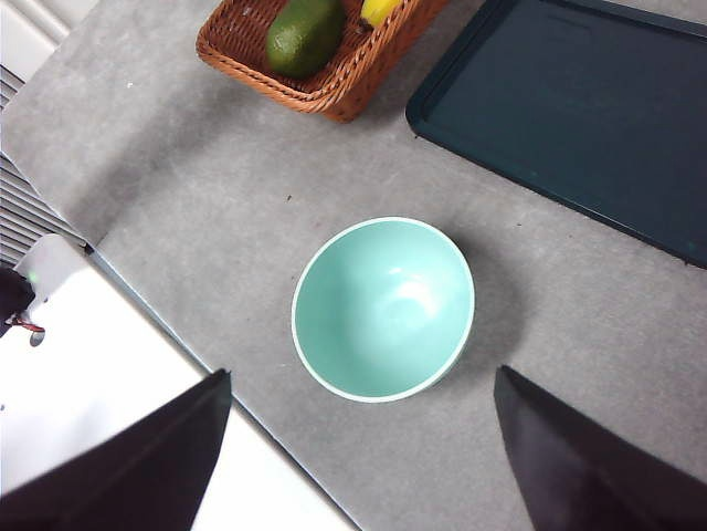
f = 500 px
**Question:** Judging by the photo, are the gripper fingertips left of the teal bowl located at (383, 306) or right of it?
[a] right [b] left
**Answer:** [b] left

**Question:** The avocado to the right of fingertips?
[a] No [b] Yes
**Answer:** [a] No

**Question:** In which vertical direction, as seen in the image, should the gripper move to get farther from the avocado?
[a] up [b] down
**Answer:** [b] down

